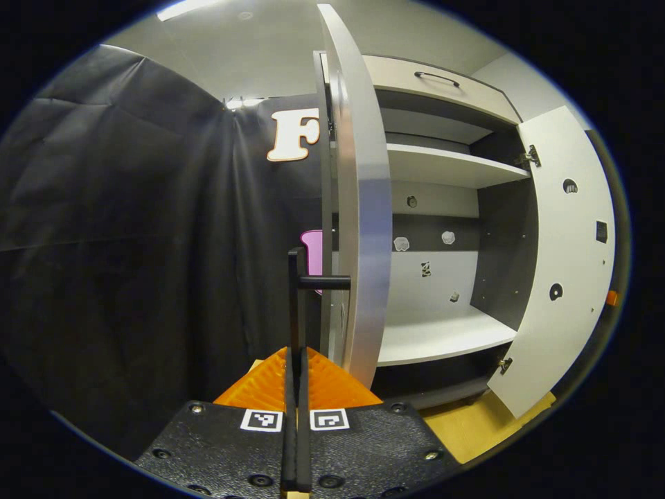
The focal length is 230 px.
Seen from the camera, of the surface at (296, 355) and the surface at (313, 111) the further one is the surface at (313, 111).
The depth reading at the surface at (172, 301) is 477 millimeters.
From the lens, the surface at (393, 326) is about 579 millimeters away.
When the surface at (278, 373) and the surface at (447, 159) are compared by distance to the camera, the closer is the surface at (278, 373).
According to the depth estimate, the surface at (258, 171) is 870 millimeters from the camera.
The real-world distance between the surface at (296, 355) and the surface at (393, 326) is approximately 524 millimeters.
